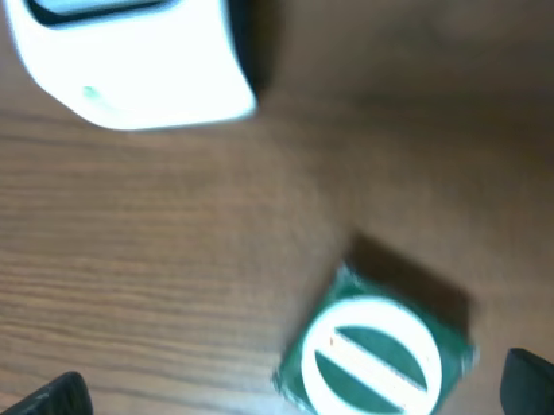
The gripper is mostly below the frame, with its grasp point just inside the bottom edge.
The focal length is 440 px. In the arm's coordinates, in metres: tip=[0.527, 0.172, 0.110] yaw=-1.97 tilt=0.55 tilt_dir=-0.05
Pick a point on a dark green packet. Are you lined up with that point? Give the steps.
Dark green packet: pixel (380, 357)
Where the gripper would land: (326, 343)
Offset right in the image ≈ 0.022 m
Offset up in the image ≈ -0.005 m
Image right, in the arm's axes = (cos(yaw), sin(yaw)) = (cos(-1.97), sin(-1.97)) = (-0.389, -0.921)
Image up, in the arm's axes = (-sin(yaw), cos(yaw)) = (0.921, -0.389)
Move = offset right * image right + offset up * image up = 0.022 * (-0.389, -0.921) + (-0.005) * (0.921, -0.389) = (-0.013, -0.018) m
Goal = tip + move = (0.527, 0.172) + (-0.013, -0.018) = (0.514, 0.154) m
Length of the move = sqrt((-0.013)^2 + (-0.018)^2) = 0.022 m
Lined up (within 0.02 m)? 0.022 >= 0.02, so no
